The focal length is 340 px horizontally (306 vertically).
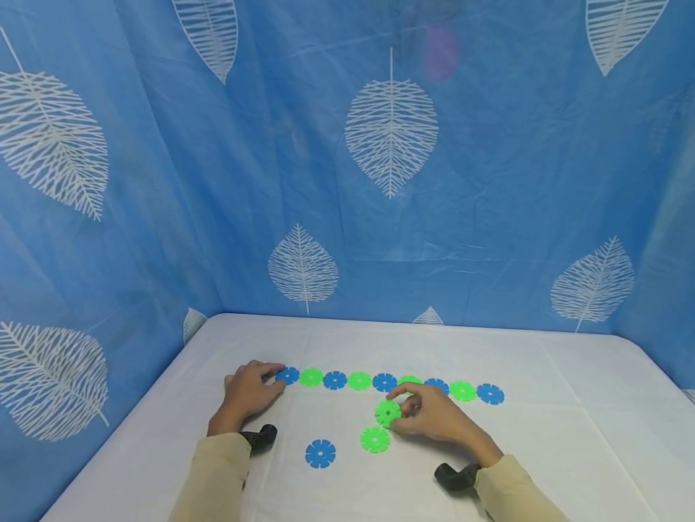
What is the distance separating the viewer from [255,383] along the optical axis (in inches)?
24.05

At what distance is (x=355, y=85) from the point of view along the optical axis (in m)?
0.580

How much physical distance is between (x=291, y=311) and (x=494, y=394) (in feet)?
1.602

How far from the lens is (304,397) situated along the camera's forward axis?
636mm

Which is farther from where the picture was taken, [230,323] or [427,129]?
[230,323]

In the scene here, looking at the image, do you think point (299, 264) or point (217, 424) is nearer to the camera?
point (217, 424)

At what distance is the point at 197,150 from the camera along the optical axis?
0.651 m

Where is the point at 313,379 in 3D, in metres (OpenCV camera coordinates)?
(-0.069, 0.263, 0.678)

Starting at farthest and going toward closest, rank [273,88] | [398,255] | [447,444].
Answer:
[398,255] > [273,88] > [447,444]

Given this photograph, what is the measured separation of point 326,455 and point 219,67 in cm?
74.1

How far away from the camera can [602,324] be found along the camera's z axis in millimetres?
761

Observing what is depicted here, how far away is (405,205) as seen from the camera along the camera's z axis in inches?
27.27

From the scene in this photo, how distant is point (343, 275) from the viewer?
0.787 meters

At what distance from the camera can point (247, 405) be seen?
1.863 feet

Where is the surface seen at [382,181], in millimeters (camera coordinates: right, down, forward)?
(69, -173, 668)

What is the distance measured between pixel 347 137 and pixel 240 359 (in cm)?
55.7

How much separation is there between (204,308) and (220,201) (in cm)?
31.3

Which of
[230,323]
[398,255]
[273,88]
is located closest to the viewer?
[273,88]

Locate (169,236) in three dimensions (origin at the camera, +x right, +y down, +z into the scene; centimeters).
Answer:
(-37.6, -5.7, 70.8)

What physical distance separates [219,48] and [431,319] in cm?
74.2

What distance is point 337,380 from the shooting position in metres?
0.673

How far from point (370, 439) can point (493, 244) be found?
0.473 metres
